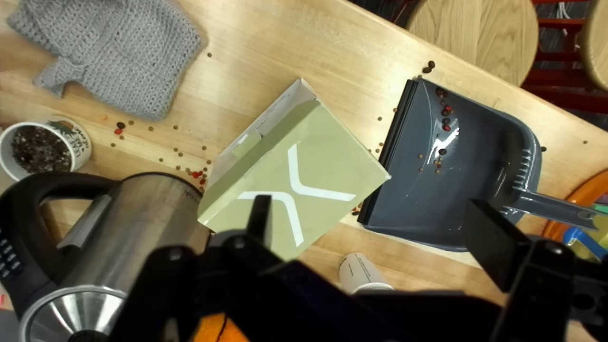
(1) how far away is the lid seen at x=313, y=166 from the camera in this shot
Report lengths in centimetres. Format: JSON
Solution: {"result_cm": 32.0}
(2) What depth would a depth sensor at the camera report for the grey dustpan seen at x=447, y=166, in centimetres? Format: JSON
Solution: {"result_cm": 52.0}
(3) Depth to the spot at pixel x=452, y=126, please. Report lengths in centimetres. Format: JSON
Solution: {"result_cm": 50.0}
